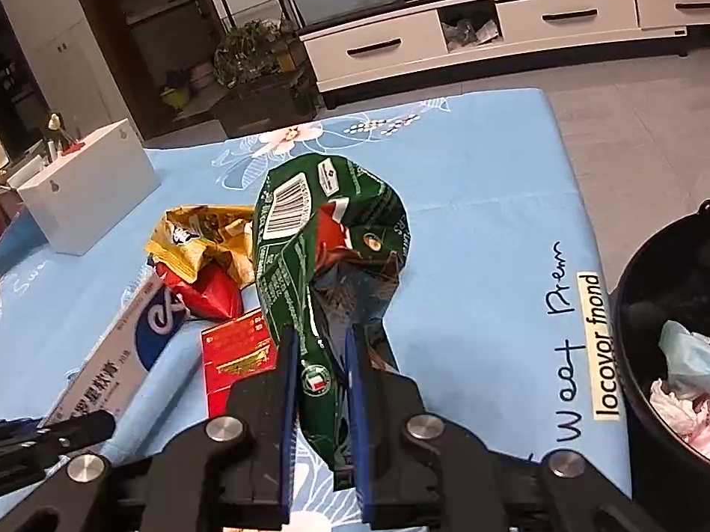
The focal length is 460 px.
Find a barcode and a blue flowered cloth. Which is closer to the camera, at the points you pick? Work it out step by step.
Barcode: pixel (288, 208), depth: about 13.8 cm
Blue flowered cloth: pixel (490, 200), depth: about 36.7 cm
Compare the depths: 13.8 < 36.7
Answer: barcode
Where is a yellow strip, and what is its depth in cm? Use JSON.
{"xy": [602, 346], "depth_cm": 21.5}
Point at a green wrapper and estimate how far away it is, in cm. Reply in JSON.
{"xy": [325, 260], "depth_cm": 12.2}
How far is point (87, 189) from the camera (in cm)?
57.6
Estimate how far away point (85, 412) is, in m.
0.228
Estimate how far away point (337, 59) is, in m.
1.903
